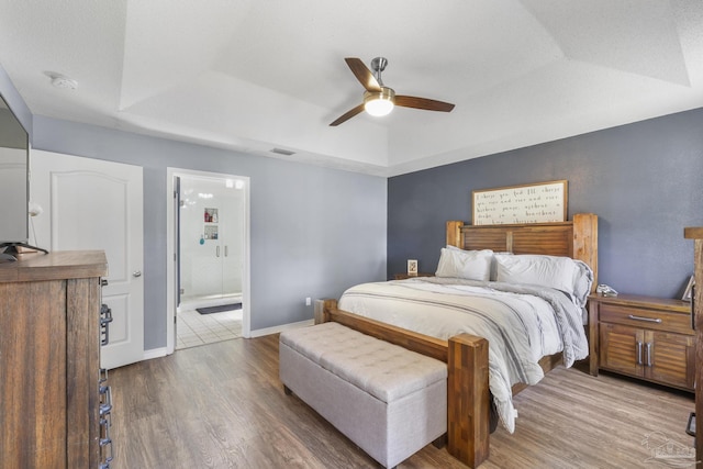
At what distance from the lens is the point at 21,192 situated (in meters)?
1.54

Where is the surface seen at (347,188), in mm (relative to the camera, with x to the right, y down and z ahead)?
(-61, -733, 5000)

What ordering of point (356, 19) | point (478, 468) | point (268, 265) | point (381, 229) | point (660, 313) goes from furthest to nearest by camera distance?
point (381, 229) → point (268, 265) → point (660, 313) → point (356, 19) → point (478, 468)

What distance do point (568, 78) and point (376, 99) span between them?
1.72 metres

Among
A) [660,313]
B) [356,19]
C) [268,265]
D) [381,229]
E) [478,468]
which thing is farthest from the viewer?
[381,229]

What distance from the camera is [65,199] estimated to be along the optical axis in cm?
279

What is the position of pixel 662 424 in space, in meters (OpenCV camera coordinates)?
(2.12, 1.29, 2.14)

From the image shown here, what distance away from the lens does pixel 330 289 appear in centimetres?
481

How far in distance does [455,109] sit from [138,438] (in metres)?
4.04

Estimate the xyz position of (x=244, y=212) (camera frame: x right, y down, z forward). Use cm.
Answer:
(-136, -28, 400)

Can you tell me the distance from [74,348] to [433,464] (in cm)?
185

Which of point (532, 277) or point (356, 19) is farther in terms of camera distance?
point (532, 277)

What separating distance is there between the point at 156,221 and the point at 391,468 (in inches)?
126

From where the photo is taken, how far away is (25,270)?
2.55ft

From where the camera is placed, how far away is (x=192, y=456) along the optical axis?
6.12 feet

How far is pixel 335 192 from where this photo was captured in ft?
15.9

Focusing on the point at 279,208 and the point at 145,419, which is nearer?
the point at 145,419

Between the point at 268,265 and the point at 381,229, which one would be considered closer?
the point at 268,265

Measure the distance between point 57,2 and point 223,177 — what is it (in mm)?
2309

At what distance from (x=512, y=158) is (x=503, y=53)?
1.67m

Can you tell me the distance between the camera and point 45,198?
268 cm

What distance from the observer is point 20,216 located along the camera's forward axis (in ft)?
4.99

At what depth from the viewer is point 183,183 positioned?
5957 mm
